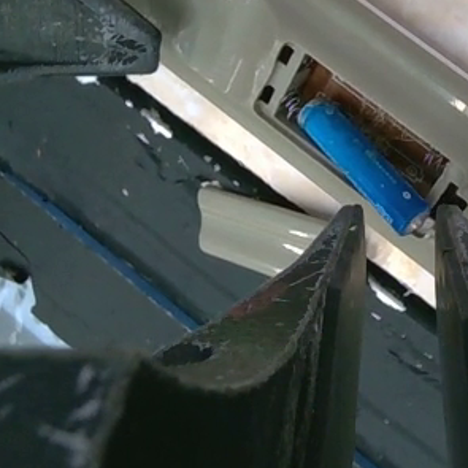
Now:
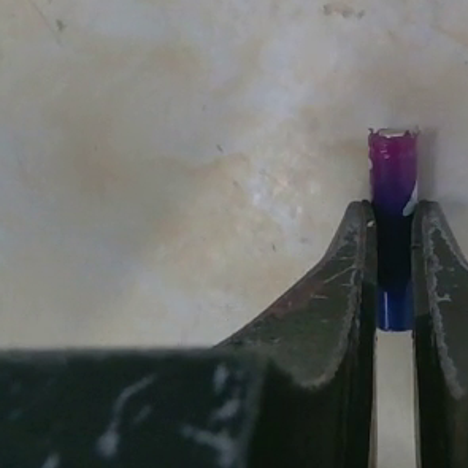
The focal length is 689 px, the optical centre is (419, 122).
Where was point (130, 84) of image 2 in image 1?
out of view
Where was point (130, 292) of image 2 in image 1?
out of view
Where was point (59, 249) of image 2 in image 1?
out of view
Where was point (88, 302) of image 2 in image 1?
out of view
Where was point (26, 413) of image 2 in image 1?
on the gripper
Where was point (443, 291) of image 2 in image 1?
on the gripper
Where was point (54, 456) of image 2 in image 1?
on the gripper
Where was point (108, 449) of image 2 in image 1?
on the gripper
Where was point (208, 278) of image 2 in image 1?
out of view
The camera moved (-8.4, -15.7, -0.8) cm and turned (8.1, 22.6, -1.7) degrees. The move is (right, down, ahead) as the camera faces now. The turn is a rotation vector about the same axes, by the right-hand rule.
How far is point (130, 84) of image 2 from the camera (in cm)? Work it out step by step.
In image 1: out of view, so can't triangulate
Depth by eye ≈ 15.0 cm
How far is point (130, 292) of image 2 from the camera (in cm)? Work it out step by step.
In image 1: out of view, so can't triangulate
Depth by eye ≈ 15.8 cm
